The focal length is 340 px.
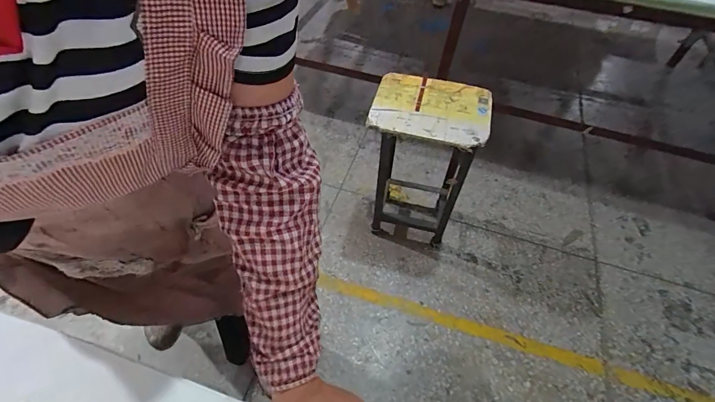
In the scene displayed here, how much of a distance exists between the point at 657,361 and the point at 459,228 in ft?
2.428

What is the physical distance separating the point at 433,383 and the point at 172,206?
0.956 m

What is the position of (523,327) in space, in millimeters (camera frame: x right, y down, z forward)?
(562, 427, 1166)

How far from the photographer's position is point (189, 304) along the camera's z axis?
0.678m

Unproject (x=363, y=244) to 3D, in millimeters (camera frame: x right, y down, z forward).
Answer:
(25, 167, 1328)

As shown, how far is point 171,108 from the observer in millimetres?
228

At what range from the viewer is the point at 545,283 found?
1.280m

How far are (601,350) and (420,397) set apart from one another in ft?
2.046

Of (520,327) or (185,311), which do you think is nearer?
(185,311)

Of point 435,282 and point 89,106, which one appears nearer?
point 89,106

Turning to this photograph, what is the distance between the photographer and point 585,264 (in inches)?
51.19

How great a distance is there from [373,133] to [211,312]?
121.4 centimetres

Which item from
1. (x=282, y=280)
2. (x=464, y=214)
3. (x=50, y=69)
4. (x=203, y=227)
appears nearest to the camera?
(x=50, y=69)

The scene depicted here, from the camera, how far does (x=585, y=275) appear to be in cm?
127.8

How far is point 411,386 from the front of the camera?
1034 mm

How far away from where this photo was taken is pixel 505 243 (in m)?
1.366

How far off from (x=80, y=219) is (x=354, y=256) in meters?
1.014

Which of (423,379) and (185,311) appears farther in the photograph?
(423,379)

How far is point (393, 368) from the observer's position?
3.460 feet

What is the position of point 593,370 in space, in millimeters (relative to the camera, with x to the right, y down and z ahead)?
(734, 527, 1073)

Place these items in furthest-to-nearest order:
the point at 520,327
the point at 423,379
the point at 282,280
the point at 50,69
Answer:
the point at 520,327, the point at 423,379, the point at 282,280, the point at 50,69

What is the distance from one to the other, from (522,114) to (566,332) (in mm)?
877

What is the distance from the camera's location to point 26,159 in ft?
0.614
